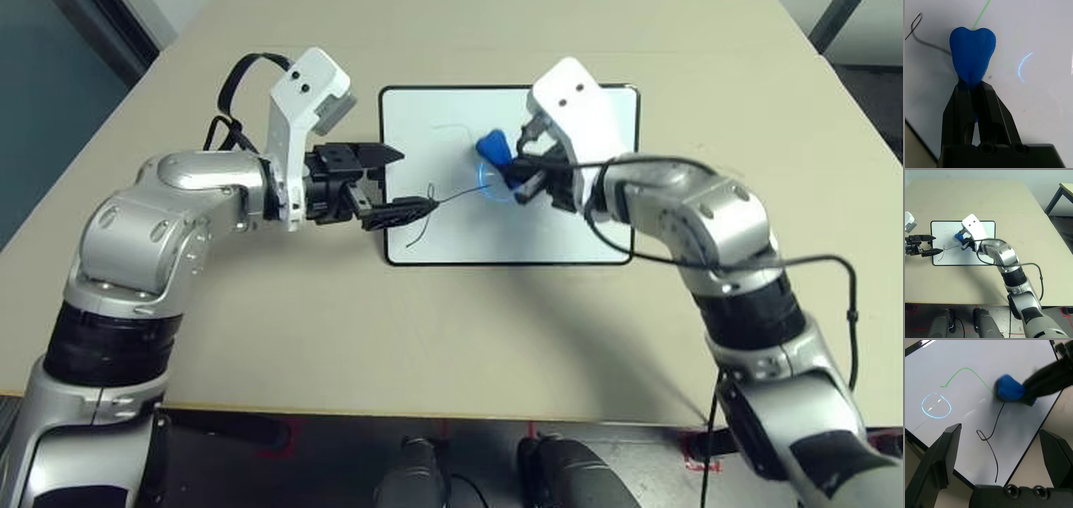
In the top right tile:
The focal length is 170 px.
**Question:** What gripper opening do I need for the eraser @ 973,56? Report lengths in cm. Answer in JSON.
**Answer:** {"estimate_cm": 2.8}

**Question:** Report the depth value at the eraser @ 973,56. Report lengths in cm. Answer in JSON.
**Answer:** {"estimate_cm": 11.8}

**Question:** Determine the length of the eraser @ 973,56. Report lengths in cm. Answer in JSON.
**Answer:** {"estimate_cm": 4.0}

